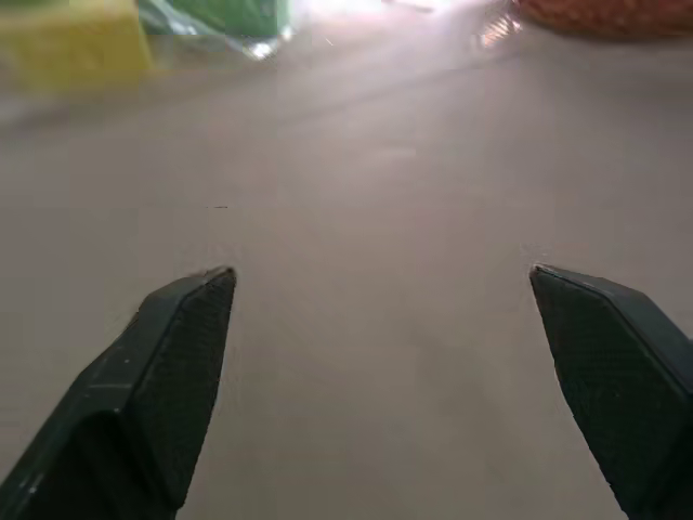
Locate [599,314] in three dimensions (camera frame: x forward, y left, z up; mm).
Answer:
(74, -44, -9)

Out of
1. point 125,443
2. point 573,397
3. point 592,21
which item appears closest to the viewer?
point 125,443

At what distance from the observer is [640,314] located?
6.8cm

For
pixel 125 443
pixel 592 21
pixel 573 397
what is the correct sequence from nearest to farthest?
pixel 125 443, pixel 573 397, pixel 592 21

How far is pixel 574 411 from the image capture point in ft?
0.27

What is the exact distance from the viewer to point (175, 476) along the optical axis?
0.07 m

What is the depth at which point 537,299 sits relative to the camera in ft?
0.33

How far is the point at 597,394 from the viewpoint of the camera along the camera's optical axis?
0.07 metres

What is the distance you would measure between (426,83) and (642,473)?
26.0 centimetres

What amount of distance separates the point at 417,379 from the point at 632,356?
0.06 m

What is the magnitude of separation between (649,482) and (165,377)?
0.07 m

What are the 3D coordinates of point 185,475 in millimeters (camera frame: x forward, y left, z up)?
(70, 26, -35)

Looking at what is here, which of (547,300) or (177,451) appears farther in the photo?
(547,300)

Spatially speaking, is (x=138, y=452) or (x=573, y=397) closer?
(x=138, y=452)

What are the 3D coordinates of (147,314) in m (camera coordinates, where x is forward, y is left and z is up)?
(0.071, 0.033, -0.009)

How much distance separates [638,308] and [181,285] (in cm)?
8.1

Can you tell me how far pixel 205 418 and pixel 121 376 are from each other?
22mm

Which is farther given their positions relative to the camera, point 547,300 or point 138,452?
point 547,300

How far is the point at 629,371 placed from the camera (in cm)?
6.6

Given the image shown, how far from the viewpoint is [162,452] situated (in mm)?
63

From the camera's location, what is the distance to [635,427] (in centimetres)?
6.5

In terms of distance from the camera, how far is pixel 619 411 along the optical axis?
0.07 m

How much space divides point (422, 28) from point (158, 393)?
0.35m
